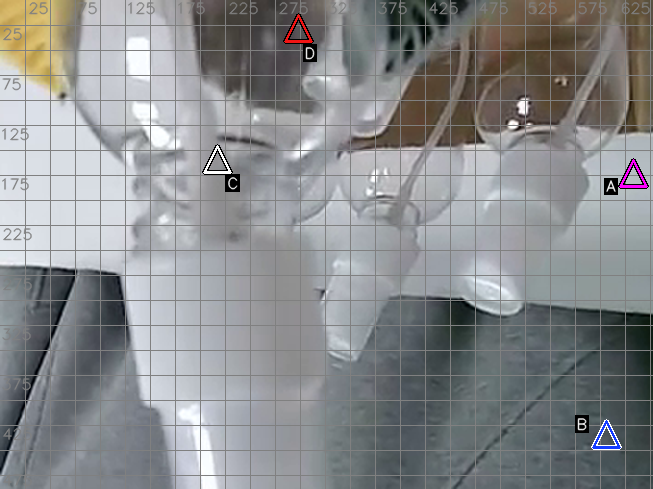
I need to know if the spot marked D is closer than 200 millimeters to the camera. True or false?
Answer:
true
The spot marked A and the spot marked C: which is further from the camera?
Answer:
the spot marked A
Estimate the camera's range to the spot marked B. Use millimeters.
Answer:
514 millimeters
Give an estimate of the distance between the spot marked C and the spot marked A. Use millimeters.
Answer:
388 millimeters
